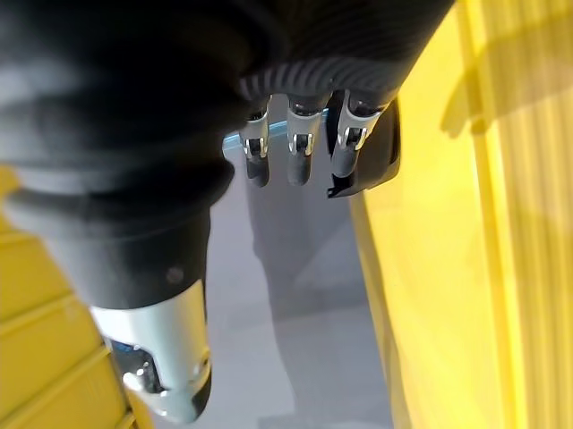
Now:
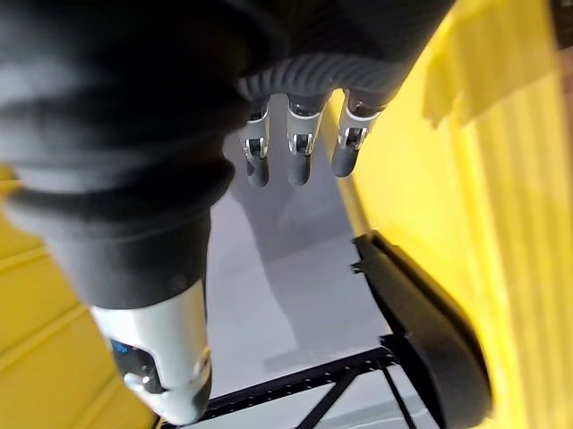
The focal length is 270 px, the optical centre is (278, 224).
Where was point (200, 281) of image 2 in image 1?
on the gripper
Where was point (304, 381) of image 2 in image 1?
out of view
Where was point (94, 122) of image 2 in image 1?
on the gripper
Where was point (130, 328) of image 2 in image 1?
on the gripper
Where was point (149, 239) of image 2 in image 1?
on the gripper
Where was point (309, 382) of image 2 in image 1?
out of view
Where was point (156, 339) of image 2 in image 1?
on the gripper
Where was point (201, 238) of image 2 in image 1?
on the gripper
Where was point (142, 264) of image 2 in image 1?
on the gripper
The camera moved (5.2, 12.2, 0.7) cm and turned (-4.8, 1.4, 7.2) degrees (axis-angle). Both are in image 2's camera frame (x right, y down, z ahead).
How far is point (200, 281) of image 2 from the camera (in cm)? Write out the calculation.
Match in image 1: it moves with the camera, so can't triangulate
Depth ≈ 8.8 cm
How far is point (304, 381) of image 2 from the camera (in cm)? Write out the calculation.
Match in image 1: out of view, so can't triangulate
Depth ≈ 74.3 cm
